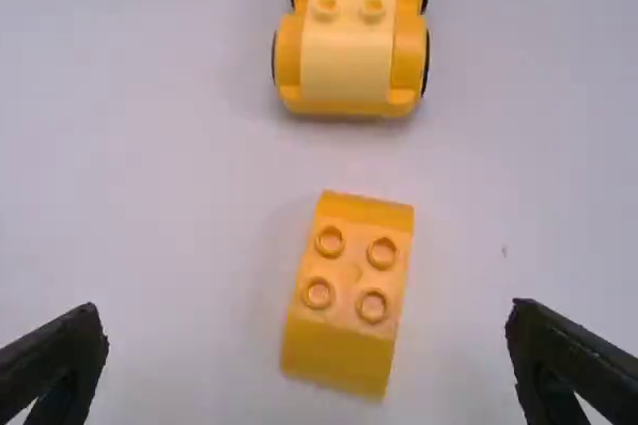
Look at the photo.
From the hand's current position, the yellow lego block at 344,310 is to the right.
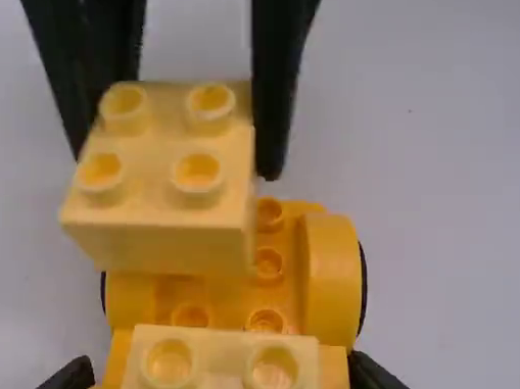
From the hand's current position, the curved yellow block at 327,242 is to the right.
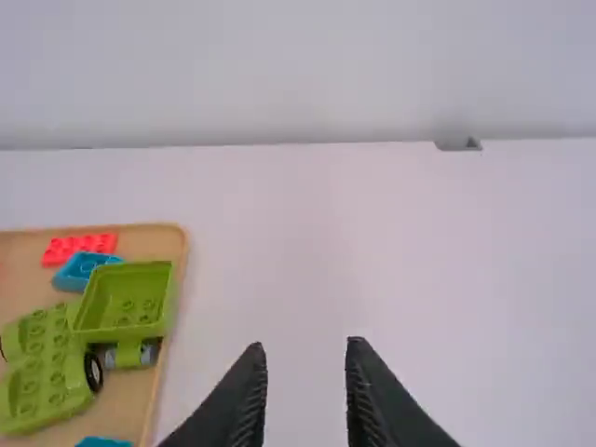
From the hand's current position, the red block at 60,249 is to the left.
